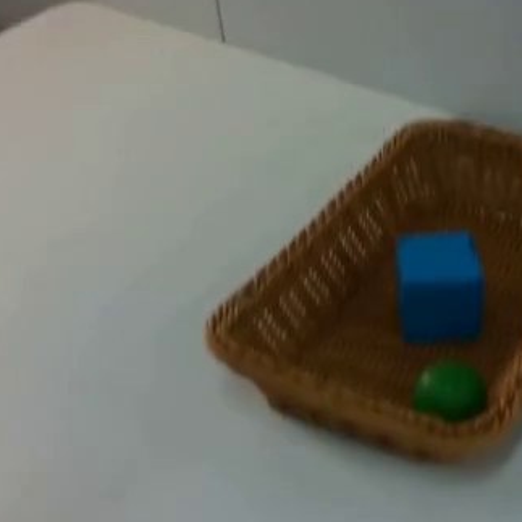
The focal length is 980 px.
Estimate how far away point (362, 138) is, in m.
0.856
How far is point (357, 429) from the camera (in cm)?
57.7
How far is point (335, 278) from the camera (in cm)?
66.7
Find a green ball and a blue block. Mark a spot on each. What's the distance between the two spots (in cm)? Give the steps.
Green ball: pixel (450, 388), depth ~ 55.5 cm
Blue block: pixel (438, 264), depth ~ 61.0 cm
Difference in the image plane ~ 7.8 cm
Depth difference = 61.0 - 55.5 = 5.5 cm
Straight-line distance = sqrt(difference in the image plane**2 + depth difference**2) = sqrt(7.8**2 + 5.5**2) = 9.5 cm
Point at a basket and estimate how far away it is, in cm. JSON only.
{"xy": [309, 328], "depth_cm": 64.8}
